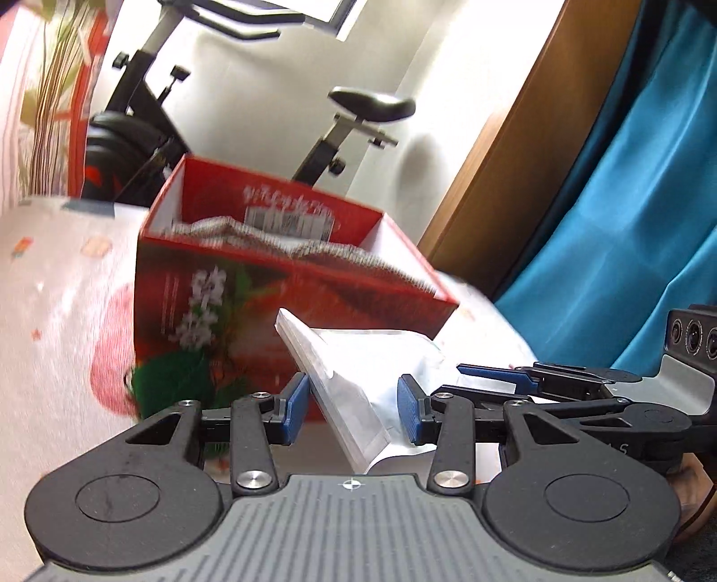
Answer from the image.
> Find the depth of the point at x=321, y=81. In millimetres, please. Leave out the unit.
993
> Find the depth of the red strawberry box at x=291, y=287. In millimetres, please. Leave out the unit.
268
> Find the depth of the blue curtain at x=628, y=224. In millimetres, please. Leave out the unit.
440
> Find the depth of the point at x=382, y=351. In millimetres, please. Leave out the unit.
185
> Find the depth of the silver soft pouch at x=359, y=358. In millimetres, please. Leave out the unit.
172
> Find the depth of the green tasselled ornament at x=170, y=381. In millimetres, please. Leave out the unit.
223
